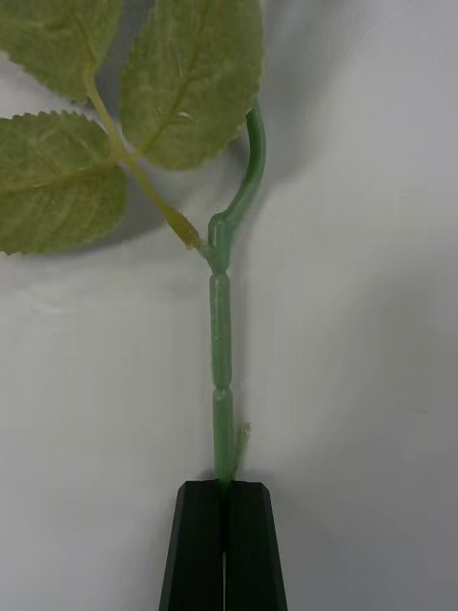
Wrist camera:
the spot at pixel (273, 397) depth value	10.6 centimetres
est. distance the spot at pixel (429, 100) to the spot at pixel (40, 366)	13.3 centimetres
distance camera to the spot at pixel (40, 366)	10.4 centimetres
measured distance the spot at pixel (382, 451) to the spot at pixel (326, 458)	1.6 centimetres
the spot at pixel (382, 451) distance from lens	10.8 centimetres
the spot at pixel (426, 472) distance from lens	10.9 centimetres
